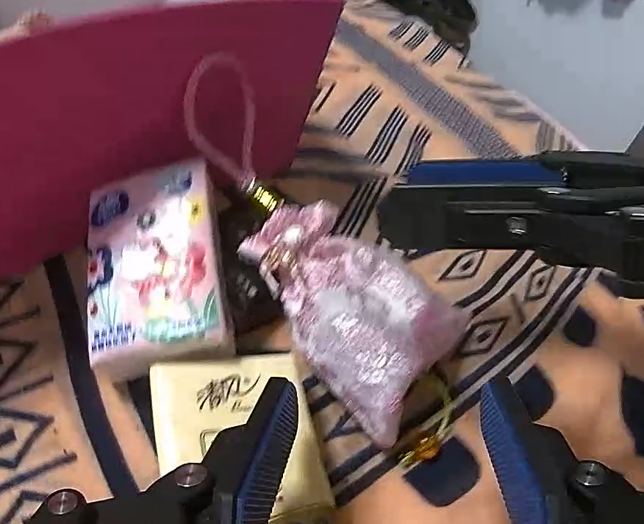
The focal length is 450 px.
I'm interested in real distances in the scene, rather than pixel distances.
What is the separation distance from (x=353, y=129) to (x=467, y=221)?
0.665 feet

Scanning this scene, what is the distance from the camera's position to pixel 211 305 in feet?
0.48

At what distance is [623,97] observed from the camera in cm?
111.9

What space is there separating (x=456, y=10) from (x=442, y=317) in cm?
155.8

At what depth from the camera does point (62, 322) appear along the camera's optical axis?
0.541 ft

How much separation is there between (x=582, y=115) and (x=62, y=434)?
1572mm

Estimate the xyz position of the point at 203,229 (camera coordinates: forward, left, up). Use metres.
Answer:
(0.157, 0.042, 0.011)

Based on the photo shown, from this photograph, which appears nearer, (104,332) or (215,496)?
(215,496)

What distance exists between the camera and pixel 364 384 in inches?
5.99

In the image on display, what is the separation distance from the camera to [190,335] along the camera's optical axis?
14.1cm

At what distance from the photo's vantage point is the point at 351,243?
169mm

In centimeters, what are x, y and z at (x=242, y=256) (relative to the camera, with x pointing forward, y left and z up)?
(18.2, 3.2, 0.2)

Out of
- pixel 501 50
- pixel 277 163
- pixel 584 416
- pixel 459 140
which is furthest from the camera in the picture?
pixel 501 50

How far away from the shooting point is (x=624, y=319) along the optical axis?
0.807 ft

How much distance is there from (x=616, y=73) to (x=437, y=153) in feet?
4.13

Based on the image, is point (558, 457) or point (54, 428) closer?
point (558, 457)

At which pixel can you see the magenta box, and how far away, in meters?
[20,167], 0.139 meters

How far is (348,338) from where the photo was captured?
157mm

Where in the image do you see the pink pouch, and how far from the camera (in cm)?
(365, 321), 15.7 cm
